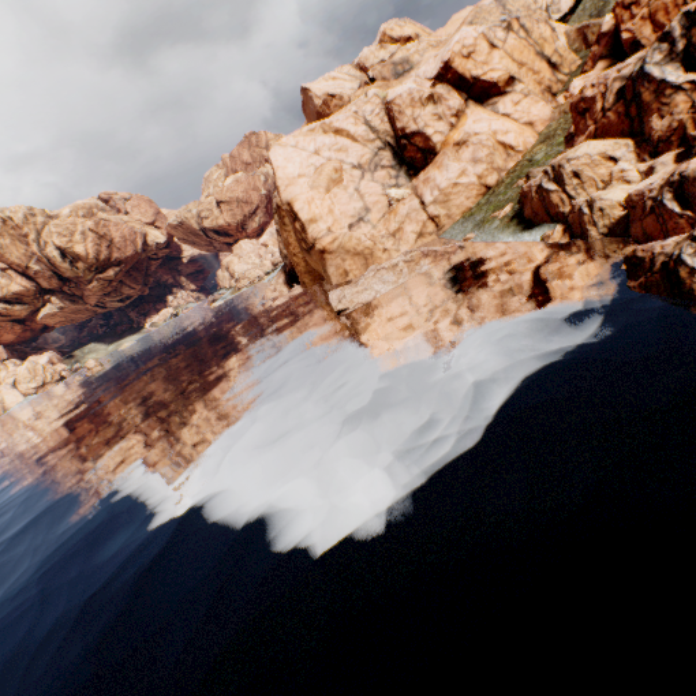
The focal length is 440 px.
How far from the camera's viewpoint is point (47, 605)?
18458 mm

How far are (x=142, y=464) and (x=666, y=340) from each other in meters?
28.0

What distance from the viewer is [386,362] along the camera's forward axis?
937 inches

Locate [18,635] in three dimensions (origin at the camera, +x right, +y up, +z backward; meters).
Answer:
(-12.28, -10.64, -17.54)

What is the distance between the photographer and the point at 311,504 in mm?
15755

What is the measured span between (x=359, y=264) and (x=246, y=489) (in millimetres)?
35599

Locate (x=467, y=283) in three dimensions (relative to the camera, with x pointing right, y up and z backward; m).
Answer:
(8.17, 4.48, -29.27)

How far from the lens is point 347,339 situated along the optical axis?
101 ft

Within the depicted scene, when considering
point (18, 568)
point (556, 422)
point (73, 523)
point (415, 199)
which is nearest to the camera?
point (556, 422)

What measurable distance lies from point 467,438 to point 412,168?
5247 cm

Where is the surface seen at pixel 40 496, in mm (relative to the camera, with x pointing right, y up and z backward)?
(-21856, -10396, -32579)

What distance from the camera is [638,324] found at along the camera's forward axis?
51.4 ft

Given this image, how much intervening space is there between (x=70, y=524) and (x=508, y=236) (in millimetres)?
34775

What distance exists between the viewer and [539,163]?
41195mm

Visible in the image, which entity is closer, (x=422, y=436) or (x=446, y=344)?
(x=422, y=436)

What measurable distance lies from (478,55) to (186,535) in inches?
2386

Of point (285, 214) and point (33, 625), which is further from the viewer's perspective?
point (285, 214)

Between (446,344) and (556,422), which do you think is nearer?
(556,422)

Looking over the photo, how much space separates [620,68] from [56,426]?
68.3 meters

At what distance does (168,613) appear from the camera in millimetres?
14446

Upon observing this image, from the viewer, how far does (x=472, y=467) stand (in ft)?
44.0

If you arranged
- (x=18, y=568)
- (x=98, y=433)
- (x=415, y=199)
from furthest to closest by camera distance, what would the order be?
(x=415, y=199) → (x=98, y=433) → (x=18, y=568)

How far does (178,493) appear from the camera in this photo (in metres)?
21.8
